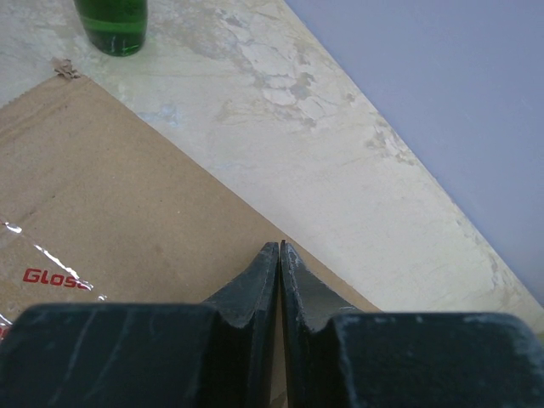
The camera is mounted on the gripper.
Question: Less than 0.04 metres between the lens and the point at (316, 278)?
Answer: no

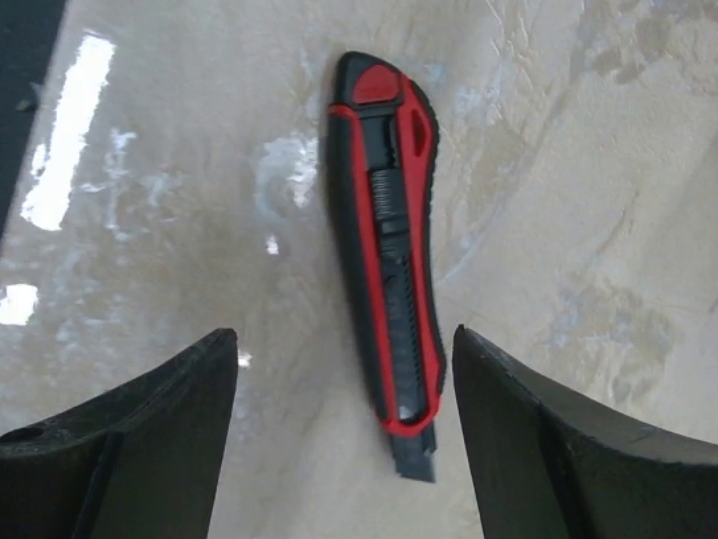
Question: Less than 0.1 metres between the lens and the point at (156, 190)?
Answer: no

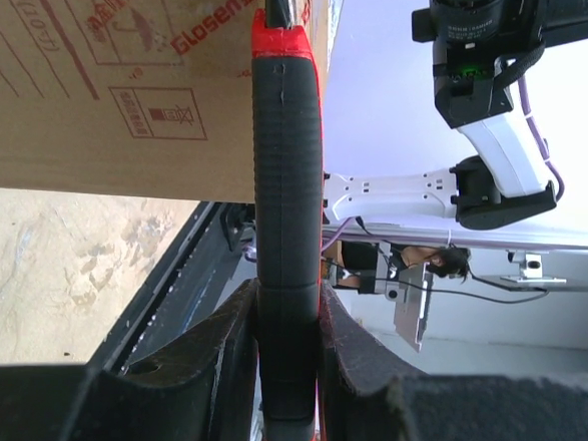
Question: Less than 2 metres between the lens and the point at (564, 70)?
Answer: yes

